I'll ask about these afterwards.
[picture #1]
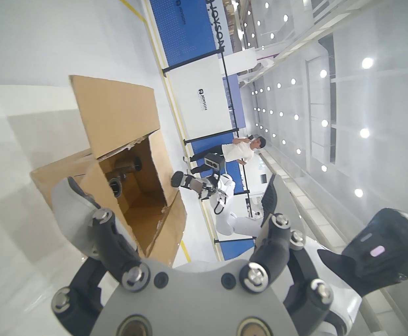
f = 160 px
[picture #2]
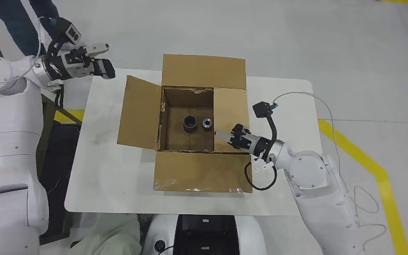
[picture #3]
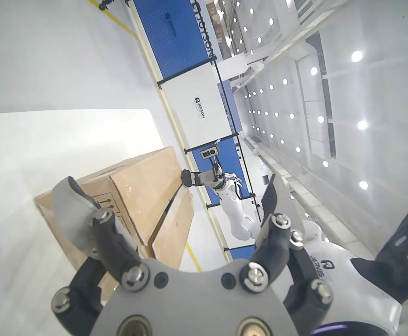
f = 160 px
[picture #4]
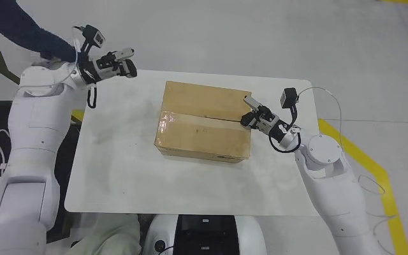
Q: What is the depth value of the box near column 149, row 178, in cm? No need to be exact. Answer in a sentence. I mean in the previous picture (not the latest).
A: Looking through the camera, the box near column 149, row 178 is about 30 cm away.
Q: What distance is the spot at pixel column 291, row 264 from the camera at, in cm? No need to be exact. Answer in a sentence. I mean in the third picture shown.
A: The image puts the spot at pixel column 291, row 264 at a depth of 8 cm.
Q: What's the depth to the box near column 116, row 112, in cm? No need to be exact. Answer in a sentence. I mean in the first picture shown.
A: The box near column 116, row 112 appears at a camera distance of 28 cm.
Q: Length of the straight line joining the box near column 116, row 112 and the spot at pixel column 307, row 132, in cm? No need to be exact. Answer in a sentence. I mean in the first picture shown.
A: Taking depth into account, the box near column 116, row 112 and the spot at pixel column 307, row 132 are 758 cm apart.
